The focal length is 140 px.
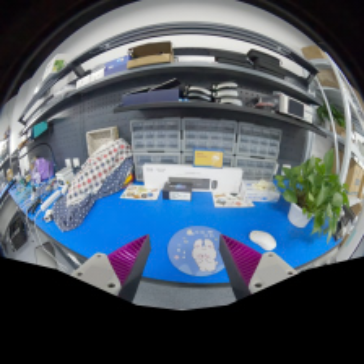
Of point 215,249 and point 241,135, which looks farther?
point 241,135

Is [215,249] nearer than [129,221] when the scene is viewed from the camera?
Yes

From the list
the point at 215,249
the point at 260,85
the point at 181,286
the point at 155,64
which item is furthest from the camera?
the point at 260,85

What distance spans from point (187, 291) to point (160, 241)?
2.864ft

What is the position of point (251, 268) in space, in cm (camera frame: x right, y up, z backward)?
(4.9, -6.3, -7.9)

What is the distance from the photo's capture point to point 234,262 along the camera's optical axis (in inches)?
3.66

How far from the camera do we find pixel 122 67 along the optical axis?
529mm

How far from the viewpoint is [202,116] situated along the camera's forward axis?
0.794 metres

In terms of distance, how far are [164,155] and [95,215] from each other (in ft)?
1.585

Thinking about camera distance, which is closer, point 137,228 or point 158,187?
point 137,228

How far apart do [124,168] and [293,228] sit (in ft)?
3.067

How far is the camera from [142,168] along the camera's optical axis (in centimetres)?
81.5

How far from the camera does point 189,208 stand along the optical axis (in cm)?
63.9

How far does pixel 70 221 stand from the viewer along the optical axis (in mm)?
460

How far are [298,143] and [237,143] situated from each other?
23.48 inches

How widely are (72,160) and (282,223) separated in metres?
1.633

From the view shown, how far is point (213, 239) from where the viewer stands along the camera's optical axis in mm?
469

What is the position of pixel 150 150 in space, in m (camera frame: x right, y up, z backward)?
(-0.178, 0.174, -0.767)

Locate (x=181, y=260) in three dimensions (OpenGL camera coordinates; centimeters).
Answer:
(-0.4, -24.5, -39.2)

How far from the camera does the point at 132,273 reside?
0.083 m

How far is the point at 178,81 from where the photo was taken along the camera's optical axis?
1.917 ft

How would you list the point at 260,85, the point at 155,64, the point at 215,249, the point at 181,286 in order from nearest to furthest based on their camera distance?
the point at 181,286
the point at 215,249
the point at 155,64
the point at 260,85

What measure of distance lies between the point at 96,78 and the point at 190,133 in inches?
28.18
